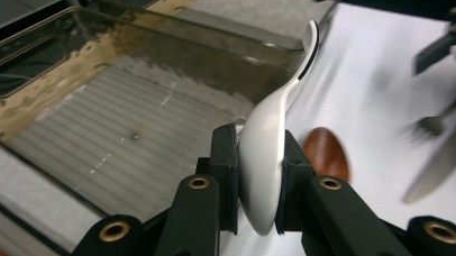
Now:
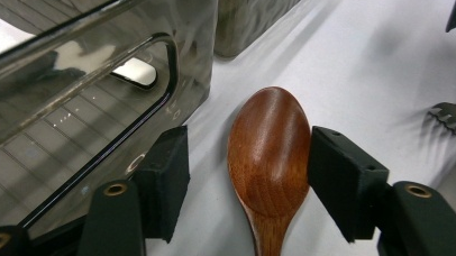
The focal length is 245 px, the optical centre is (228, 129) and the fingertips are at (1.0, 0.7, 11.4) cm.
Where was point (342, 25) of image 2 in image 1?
[348, 73]
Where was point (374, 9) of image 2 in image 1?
[368, 57]
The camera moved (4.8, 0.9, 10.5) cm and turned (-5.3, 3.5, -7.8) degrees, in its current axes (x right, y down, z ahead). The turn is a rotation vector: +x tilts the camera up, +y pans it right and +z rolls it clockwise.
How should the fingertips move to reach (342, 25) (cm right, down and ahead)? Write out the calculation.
In image 1: (348, 73)
Lens distortion: small
Corrected for the turn = (348, 73) rotated by (5.3, -3.5, 7.8) degrees = (340, 67)
Disparity in y = 67 − 25 = 42 px
Pixels from centre = 67 − 129 = -62 px
Depth = (focal length × move down − pixels from centre × move ahead) / disparity = (245 × 0.9 − (-62) × 10.5) / 42 = (220.5 − (-651)) / 42 = 871.5 / 42 = 20.8 cm
Right of the camera = (x − centre x) × depth / focal length = (342 − 228) × 20.8 / 245 = 9.7 cm
Down from the camera = (y − centre y) × depth / focal length = (25 − 129) × 20.8 / 245 = -8.8 cm
From the fingertips = (right, down, depth) − fingertips = (9.7, -8.8, 20.8) − (1.0, 0.7, 11.4) = (8.7, -9.5, 9.4) cm
Between the fingers? no
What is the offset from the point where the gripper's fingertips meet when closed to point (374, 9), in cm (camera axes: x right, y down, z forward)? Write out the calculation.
In image 1: (368, 57)
Lens distortion: small
Corrected for the turn = (368, 57) rotated by (5.3, -3.5, 7.8) degrees = (362, 53)
Disparity in y = 53 − 9 = 44 px
Pixels from centre = 53 − 129 = -76 px
Depth = (focal length × move down − pixels from centre × move ahead) / disparity = (245 × 0.9 − (-76) × 10.5) / 44 = (220.5 − (-798)) / 44 = 1018.5 / 44 = 23.1 cm
Right of the camera ≈ 14.0 cm
Down from the camera ≈ -11.5 cm
From the fingertips = (right, down, depth) − fingertips = (14.0, -11.5, 23.1) − (1.0, 0.7, 11.4) = (13.0, -12.2, 11.7) cm
Between the fingers? no
